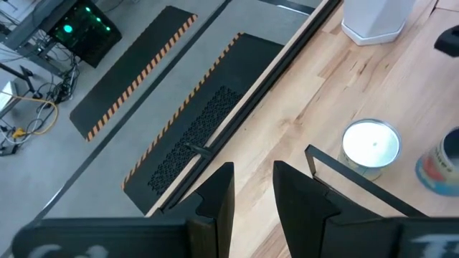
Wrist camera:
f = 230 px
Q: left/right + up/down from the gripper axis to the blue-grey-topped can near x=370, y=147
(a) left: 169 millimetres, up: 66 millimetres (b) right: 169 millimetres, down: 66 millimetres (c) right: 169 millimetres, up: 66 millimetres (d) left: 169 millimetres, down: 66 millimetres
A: b
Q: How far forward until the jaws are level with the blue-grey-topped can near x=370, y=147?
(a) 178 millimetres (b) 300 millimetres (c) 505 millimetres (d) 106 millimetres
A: a
